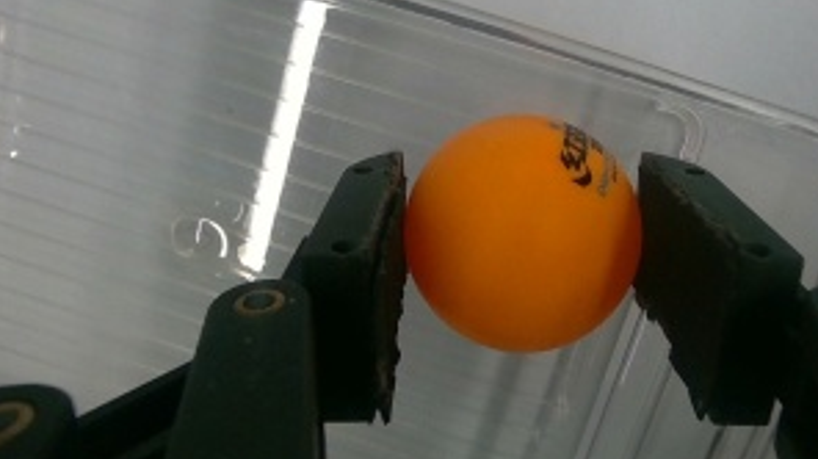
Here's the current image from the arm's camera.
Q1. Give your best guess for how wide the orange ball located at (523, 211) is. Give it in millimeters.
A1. I'd say 34mm.

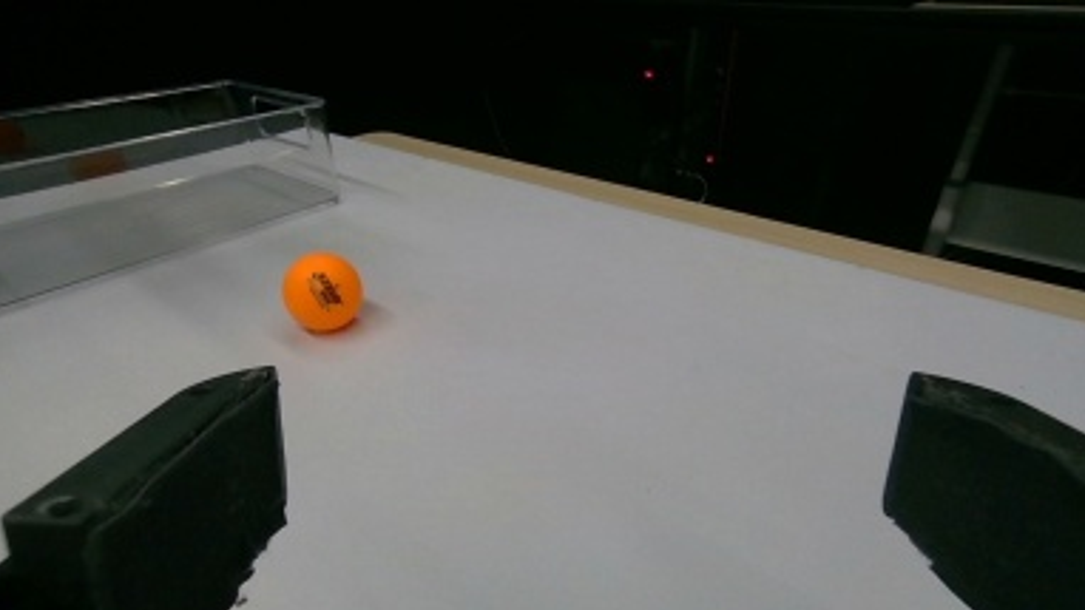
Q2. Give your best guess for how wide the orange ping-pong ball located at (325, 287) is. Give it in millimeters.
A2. I'd say 39mm.

